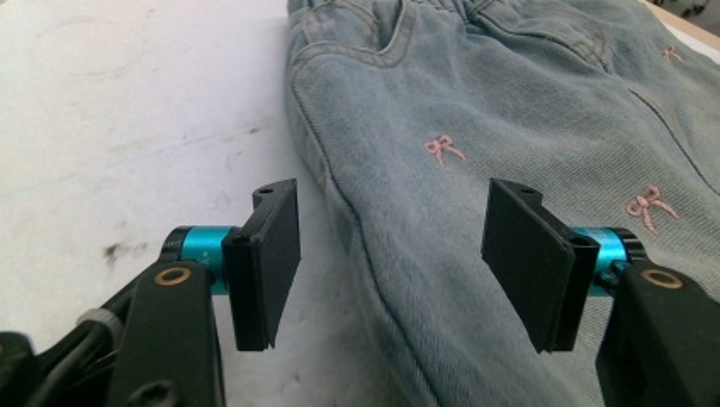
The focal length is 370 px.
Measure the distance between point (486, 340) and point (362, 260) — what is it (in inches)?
1.76

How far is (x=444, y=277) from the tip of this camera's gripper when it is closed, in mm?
33

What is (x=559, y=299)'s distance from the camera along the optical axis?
75 mm

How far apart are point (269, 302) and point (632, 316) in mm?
67

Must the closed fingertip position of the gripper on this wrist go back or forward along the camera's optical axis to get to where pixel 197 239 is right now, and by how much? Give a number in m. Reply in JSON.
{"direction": "back", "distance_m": 0.033}

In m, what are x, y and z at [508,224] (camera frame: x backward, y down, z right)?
(-0.094, 0.006, 0.038)

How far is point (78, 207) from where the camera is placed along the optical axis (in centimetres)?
13.0

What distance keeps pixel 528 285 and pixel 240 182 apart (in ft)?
0.369

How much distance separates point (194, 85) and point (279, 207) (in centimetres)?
12.8

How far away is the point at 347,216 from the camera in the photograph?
0.127m

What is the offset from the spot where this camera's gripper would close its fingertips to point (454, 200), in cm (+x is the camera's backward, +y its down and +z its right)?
(-5.0, -0.3, 3.1)

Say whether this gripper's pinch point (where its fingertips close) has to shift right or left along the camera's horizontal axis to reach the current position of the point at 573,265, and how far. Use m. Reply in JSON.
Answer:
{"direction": "right", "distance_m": 0.032}

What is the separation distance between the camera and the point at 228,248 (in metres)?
0.072

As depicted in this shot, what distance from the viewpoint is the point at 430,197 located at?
16.0cm

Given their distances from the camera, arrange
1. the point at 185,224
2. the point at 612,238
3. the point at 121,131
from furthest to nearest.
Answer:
the point at 121,131
the point at 185,224
the point at 612,238

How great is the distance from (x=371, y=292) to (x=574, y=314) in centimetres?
5.1

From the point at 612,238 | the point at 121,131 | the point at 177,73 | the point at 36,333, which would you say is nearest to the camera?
the point at 612,238

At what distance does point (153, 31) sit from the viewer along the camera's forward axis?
0.667ft

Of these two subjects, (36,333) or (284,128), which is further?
(284,128)

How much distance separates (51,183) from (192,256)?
9.9 cm

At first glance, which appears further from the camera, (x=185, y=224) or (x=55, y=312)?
(x=185, y=224)

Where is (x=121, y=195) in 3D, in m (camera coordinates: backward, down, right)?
(-0.136, -0.003, -0.089)

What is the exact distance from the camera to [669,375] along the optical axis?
2.04 inches

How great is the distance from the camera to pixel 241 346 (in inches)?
2.96

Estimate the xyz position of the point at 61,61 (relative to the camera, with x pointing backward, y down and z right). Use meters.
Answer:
(-0.175, -0.068, -0.143)

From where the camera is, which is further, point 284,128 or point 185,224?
point 284,128

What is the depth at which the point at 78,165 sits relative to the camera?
0.141 m
